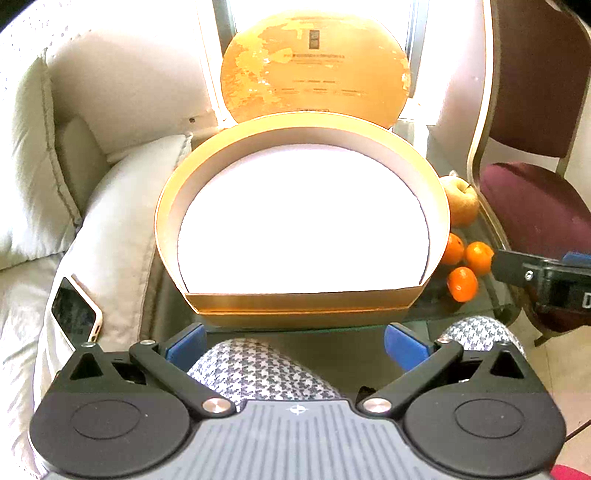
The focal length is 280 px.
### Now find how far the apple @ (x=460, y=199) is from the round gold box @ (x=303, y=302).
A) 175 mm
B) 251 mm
B)

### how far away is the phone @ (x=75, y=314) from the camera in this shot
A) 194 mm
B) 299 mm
B)

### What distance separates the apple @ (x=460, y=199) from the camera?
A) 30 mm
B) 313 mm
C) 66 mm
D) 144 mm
B)

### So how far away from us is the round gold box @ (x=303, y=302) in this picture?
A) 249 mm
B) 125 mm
A)

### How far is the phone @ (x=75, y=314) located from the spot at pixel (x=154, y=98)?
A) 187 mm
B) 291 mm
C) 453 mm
C)

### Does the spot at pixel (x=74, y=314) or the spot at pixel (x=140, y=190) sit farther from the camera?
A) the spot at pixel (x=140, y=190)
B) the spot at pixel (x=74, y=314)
A)

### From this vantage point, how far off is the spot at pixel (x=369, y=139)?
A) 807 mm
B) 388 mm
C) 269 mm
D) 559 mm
B)

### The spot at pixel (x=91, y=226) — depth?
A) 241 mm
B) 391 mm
B)

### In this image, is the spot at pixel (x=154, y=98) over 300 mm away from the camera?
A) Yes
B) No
A)

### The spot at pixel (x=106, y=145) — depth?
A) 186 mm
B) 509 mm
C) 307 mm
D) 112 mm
B)

